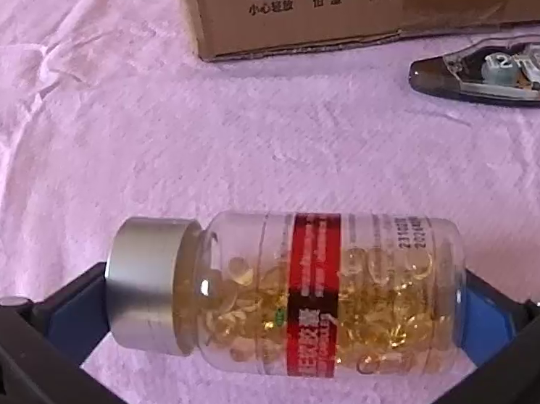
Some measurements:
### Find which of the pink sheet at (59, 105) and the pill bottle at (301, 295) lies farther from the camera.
The pink sheet.

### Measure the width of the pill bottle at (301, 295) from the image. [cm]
4.0 centimetres.

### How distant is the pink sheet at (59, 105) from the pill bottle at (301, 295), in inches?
6.3 inches.

